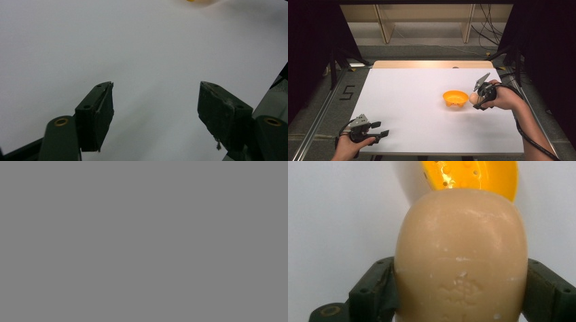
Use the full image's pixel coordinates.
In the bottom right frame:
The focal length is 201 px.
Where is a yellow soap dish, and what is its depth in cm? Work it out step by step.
Position in the image: (472, 167)
Endpoints: (425, 173), (518, 173)
Size in pixels = 518 − 425 = 93 px
Actual size ≈ 7.8 cm
Distance from the camera = focal length × actual size ÷ size in pixels = 201 × 7.8 ÷ 93 = 16.9 cm
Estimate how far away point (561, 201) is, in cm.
22.3
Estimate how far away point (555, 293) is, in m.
0.070
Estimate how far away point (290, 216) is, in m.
0.187
